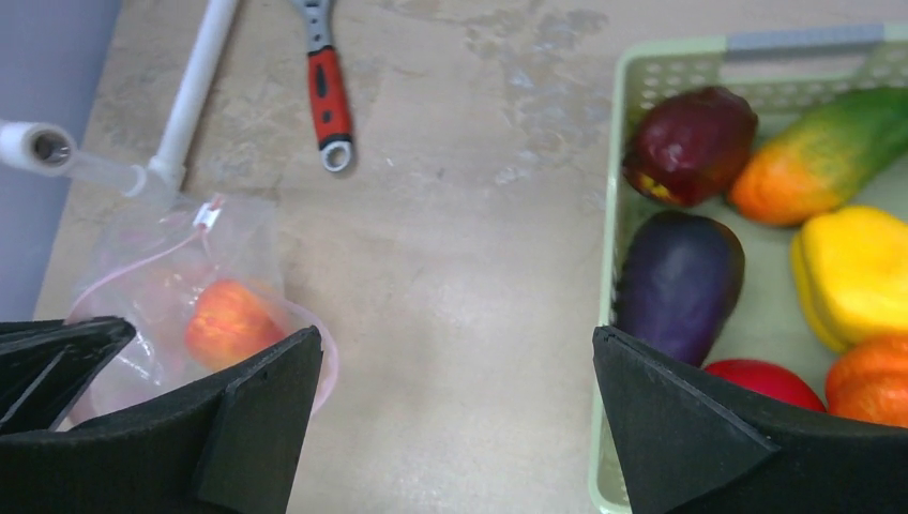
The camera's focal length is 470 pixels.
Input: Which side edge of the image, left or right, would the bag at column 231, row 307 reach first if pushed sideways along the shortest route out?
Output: left
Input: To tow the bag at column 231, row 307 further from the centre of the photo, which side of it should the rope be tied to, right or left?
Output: left
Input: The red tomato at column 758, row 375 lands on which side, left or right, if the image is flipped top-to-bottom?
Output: right
